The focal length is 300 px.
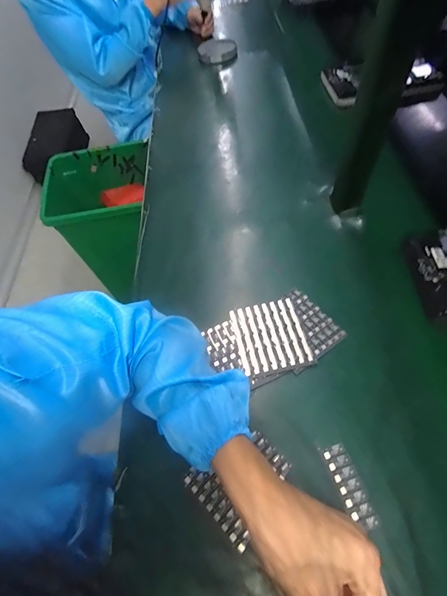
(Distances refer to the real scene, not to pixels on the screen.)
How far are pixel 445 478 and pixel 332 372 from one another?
0.504 feet

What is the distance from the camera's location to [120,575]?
381 mm

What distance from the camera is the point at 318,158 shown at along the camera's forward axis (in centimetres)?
70.1

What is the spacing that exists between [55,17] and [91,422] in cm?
108.5

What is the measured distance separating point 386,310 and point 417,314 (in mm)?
38

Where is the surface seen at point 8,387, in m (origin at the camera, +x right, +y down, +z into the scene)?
(-0.161, 0.068, 0.226)

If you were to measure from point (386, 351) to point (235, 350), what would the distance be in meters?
0.200

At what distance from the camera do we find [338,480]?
1.043 ft

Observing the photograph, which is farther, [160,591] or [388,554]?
[160,591]

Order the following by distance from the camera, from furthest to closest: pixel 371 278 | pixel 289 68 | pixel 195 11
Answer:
1. pixel 289 68
2. pixel 195 11
3. pixel 371 278

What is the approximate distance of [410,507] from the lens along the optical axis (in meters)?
0.298

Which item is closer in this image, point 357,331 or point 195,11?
point 357,331

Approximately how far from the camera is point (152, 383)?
0.984 ft

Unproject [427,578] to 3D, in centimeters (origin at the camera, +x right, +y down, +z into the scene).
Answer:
(18.2, 25.1, 25.5)

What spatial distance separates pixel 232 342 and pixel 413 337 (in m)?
0.240

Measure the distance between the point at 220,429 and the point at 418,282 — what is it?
1.162 ft

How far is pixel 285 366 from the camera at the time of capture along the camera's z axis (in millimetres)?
391

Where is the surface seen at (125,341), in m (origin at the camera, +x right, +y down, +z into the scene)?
(-0.103, 0.048, 0.322)

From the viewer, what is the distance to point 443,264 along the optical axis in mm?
440

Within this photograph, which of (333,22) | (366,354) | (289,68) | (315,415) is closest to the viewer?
(315,415)

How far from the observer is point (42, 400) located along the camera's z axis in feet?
0.827

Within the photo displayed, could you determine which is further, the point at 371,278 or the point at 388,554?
the point at 371,278

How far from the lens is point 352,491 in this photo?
12.24 inches
